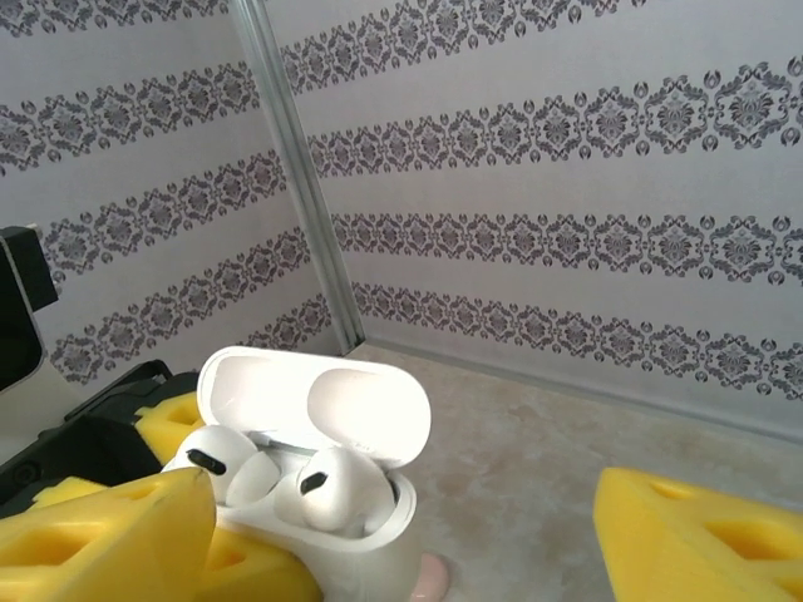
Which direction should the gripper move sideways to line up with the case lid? left
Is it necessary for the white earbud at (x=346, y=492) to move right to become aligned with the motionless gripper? yep
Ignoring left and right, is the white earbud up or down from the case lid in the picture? down
